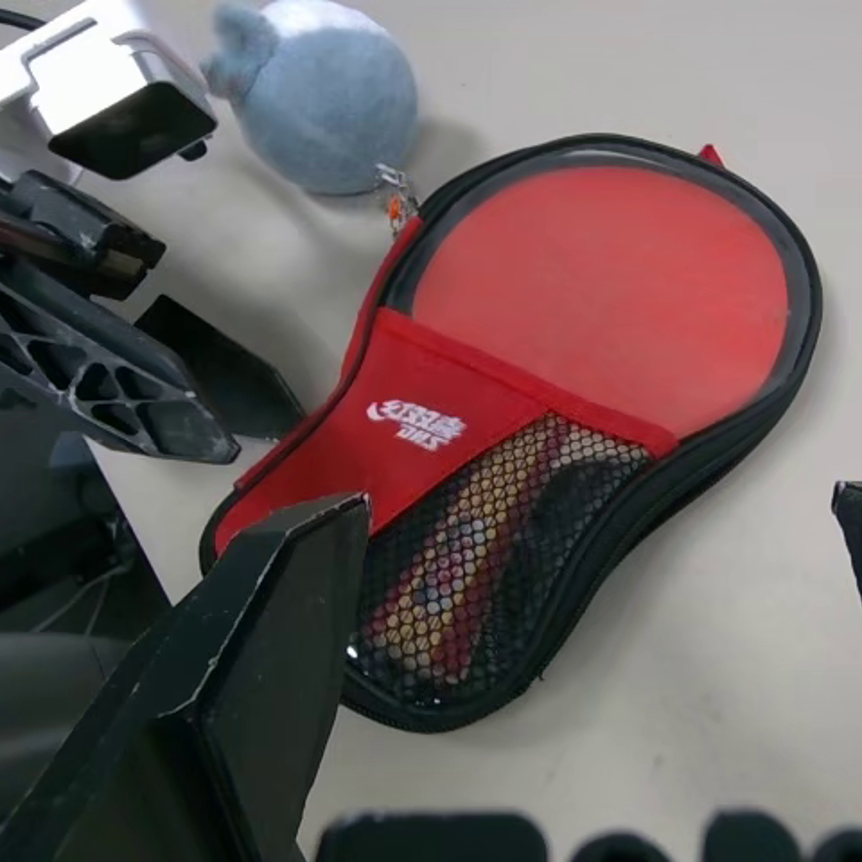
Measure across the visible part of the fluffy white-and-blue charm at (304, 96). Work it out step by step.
Physical span ≈ 8.3 cm
Endpoints: (223, 96), (415, 96)
Span in the image = 415 − 223 = 192 px
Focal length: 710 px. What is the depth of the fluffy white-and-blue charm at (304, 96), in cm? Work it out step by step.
Distance from the camera = focal length × physical span ÷ span in the image = 710 × 8.3 ÷ 192 = 30.7 cm
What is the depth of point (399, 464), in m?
0.241
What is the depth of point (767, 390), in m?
0.257
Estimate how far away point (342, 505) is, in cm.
9.4
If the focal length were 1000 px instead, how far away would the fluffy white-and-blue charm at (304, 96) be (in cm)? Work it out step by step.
Distance from the camera = focal length × physical span ÷ span in the image = 1000 × 8.3 ÷ 192 = 43.2 cm
